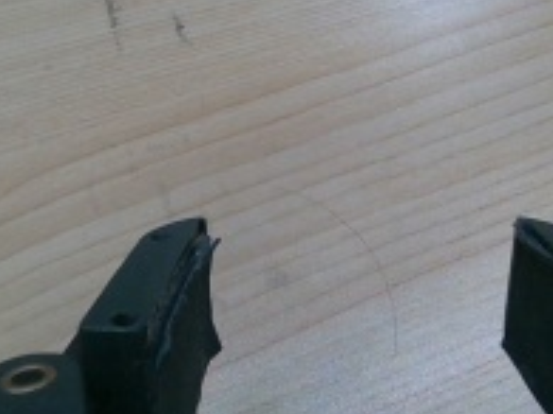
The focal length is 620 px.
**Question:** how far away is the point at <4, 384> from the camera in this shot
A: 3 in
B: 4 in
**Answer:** A

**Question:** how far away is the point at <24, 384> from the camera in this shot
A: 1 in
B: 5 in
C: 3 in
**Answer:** C

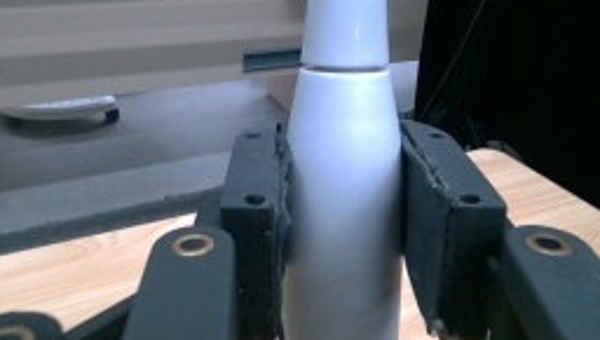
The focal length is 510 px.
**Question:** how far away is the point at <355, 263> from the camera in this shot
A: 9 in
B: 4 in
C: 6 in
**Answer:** B

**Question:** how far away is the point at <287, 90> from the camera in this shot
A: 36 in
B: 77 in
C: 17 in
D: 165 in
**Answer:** B

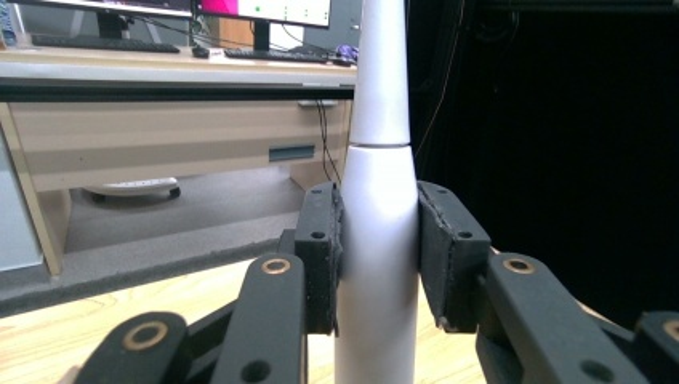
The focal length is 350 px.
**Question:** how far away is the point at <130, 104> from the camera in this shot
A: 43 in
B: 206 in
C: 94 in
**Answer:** A

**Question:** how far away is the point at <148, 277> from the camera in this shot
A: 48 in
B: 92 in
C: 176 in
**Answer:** A

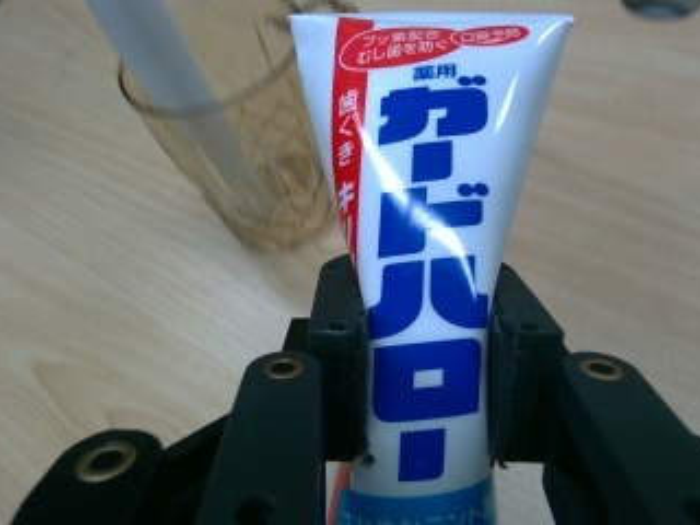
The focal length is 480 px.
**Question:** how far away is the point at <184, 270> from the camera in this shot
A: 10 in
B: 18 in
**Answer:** A

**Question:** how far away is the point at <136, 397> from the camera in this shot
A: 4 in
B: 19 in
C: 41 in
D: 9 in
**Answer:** D

